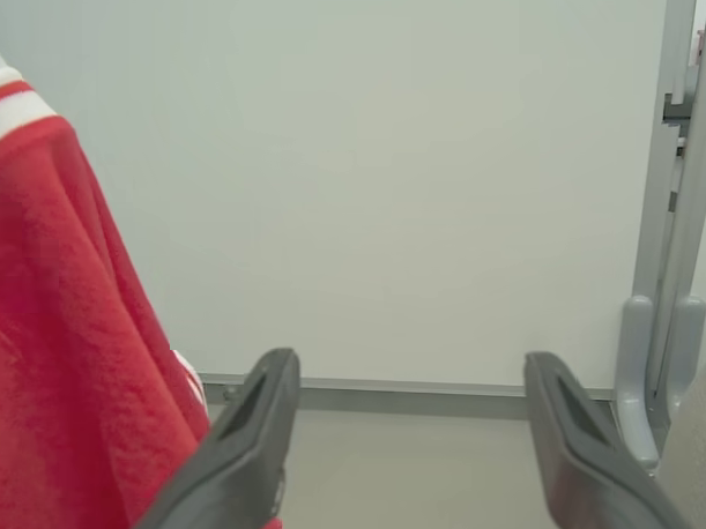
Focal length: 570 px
[request] The surface at (343, 338) is further than the surface at (607, 248) by how much? Roughly is fine.
[reply] 149 mm
[request] The surface at (259, 313) is further than the surface at (414, 23) by how much? Roughly is fine.
[reply] 204 mm
[request] Looking at this photo, what's the depth of the surface at (692, 295)? Roughly is fine.
[reply] 733 mm
[request] How far away does the surface at (277, 118) sit from the point where this was shot? Roughly is fine.
[reply] 795 mm
[request] Could you estimate how far the surface at (410, 220) is from the camera? Roughly is fine.
[reply] 799 mm
[request] what is distance between the surface at (607, 248) and the surface at (414, 23)
Roughly is fine.
[reply] 380 mm
